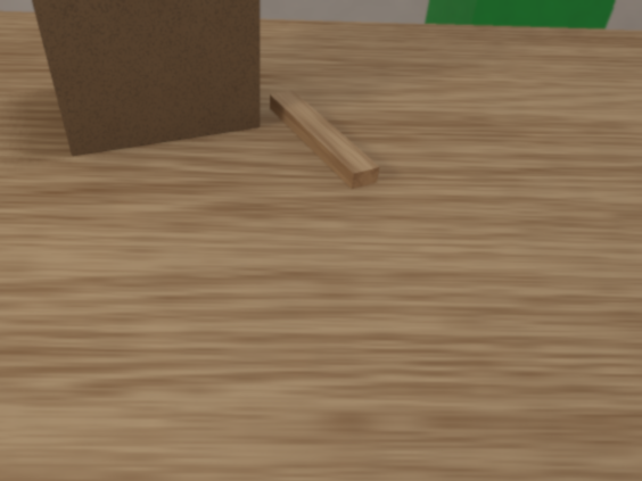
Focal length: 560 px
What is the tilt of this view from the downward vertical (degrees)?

51 degrees

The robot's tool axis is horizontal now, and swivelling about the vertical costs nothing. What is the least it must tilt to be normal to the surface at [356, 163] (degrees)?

90 degrees

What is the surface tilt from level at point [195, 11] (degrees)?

90 degrees

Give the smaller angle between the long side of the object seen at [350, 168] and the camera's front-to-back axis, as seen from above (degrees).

33 degrees

